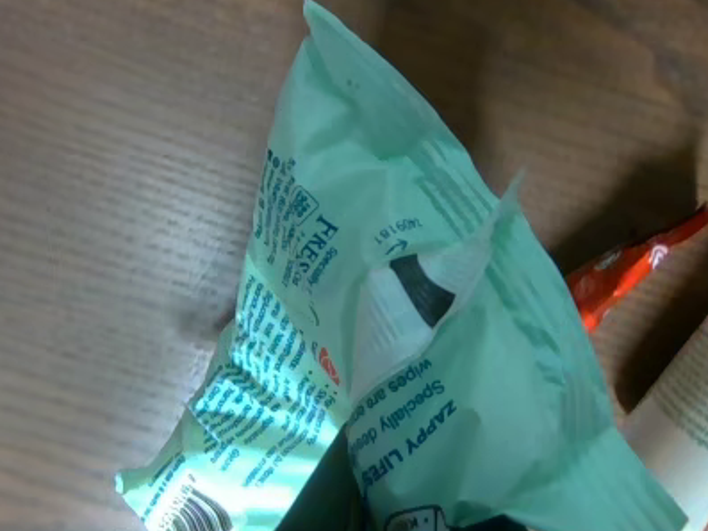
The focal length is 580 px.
The spot at pixel (x=63, y=269) appears at a camera distance of 6.6 inches.
The direct distance between the spot at pixel (x=457, y=275) and the spot at pixel (x=27, y=419) works out to 6.5 inches.
From the viewpoint, the spot at pixel (x=669, y=122) is farther than the spot at pixel (x=398, y=344) by approximately 2.8 inches.
The spot at pixel (x=457, y=275) appears at a camera distance of 3.0 inches.
